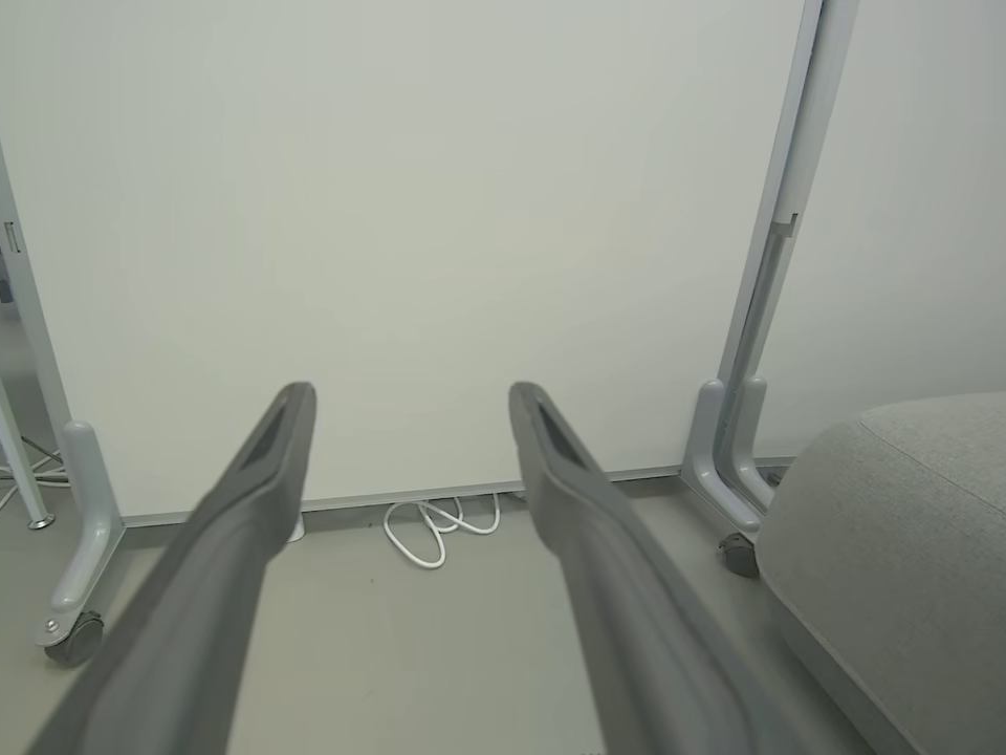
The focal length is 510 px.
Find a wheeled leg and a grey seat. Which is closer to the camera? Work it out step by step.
Wheeled leg: pixel (67, 635), depth ≈ 60.1 cm
Grey seat: pixel (928, 536), depth ≈ 42.1 cm
Comparison: 42.1 < 60.1
Closer: grey seat
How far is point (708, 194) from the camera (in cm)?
69.9
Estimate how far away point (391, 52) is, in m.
0.576
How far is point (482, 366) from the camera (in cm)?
75.2
